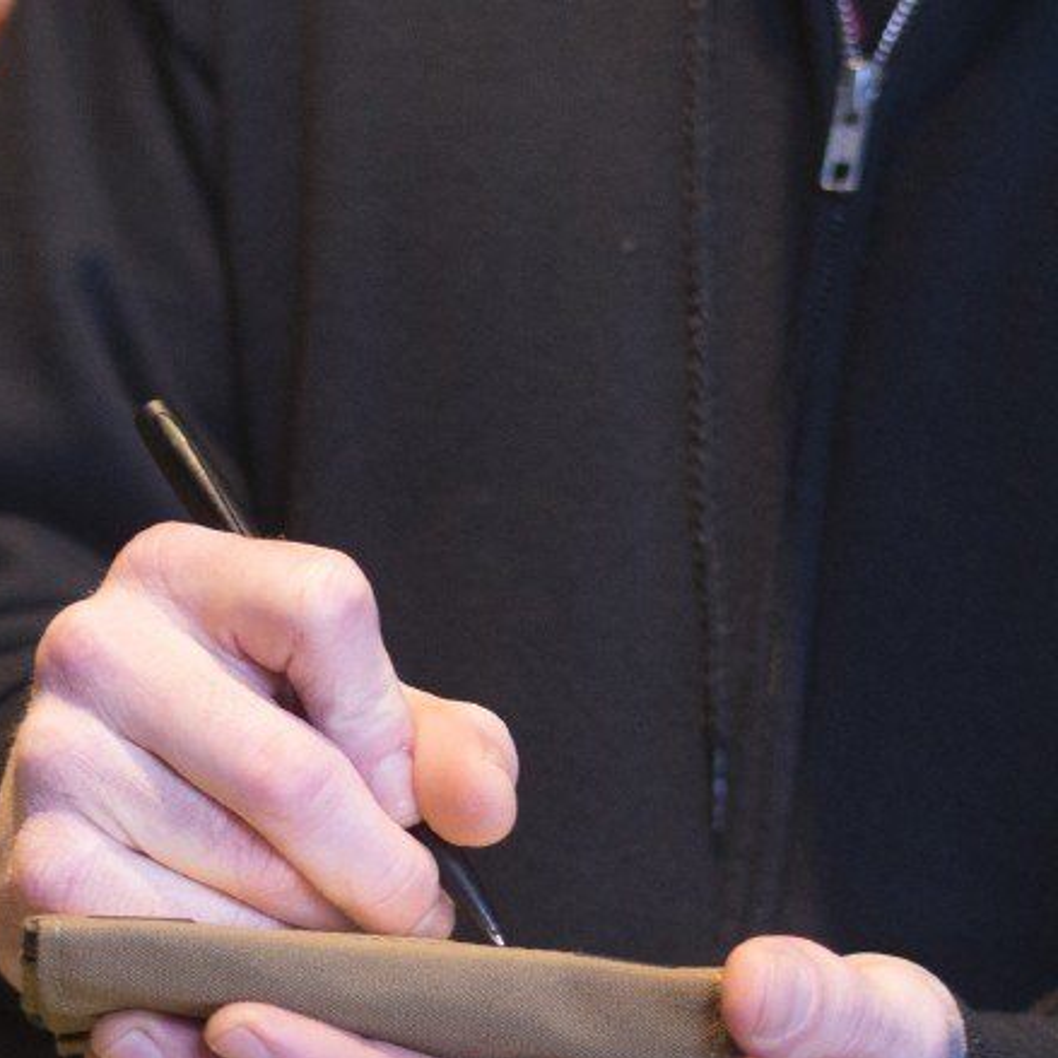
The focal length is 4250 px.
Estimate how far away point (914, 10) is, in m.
0.941
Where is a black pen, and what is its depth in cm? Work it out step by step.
Position in the image: (227, 519)
Edge pixels: (145, 408), (502, 943)
Apparent size = √((502 - 145)² + (943 - 408)²) = 643 px
True size ≈ 13.5 cm
Depth = focal length × true size / apparent size = 4250 × 13.5 / 643 = 89.2 cm
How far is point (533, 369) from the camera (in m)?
1.008
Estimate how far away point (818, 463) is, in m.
0.968
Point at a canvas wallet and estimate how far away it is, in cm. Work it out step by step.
Position in the image: (394, 994)
Edge pixels: (22, 955), (726, 1032)
Apparent size = √((726 - 22)² + (1032 - 955)²) = 708 px
True size ≈ 12.6 cm
Depth = focal length × true size / apparent size = 4250 × 12.6 / 708 = 75.6 cm
